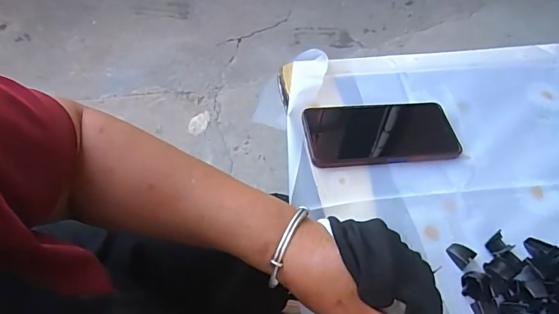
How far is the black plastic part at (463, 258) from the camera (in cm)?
38.8
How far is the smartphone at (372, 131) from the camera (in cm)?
46.6
